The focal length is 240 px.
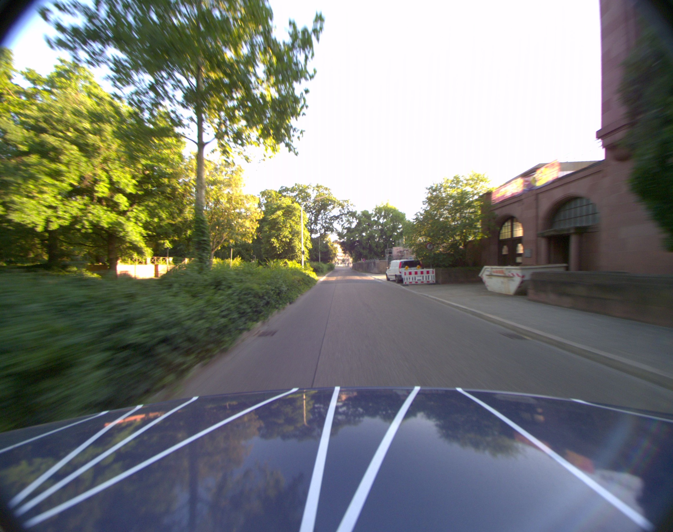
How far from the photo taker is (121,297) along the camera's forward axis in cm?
396

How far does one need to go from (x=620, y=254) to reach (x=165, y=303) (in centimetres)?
1376

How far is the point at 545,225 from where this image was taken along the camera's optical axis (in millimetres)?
11734

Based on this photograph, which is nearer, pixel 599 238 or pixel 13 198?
pixel 599 238

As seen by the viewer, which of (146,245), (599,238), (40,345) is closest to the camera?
(40,345)

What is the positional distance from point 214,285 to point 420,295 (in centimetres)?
1040

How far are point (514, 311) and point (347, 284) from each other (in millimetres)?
13155

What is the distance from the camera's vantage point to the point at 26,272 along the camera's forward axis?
798 inches

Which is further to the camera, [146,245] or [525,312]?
[146,245]

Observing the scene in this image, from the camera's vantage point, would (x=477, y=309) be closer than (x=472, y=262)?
Yes

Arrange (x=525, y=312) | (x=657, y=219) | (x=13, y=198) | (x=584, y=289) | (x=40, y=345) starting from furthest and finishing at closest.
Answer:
(x=13, y=198) > (x=525, y=312) > (x=584, y=289) > (x=657, y=219) > (x=40, y=345)

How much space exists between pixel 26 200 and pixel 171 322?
16008 millimetres

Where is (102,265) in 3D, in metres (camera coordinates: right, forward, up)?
(-22.58, 22.70, 0.26)

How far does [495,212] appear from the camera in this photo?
50.4ft

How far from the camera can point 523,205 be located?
13.1m

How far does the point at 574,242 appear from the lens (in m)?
9.78

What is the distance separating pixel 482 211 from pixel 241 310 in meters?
17.3

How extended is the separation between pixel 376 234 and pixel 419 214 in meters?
39.2

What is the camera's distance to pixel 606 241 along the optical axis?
8884mm

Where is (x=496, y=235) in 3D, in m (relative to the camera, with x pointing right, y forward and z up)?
(10.45, 15.61, 2.19)

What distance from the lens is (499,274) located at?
10.9m

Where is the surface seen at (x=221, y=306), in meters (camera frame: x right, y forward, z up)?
(-2.70, 5.49, -0.88)

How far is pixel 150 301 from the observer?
458cm
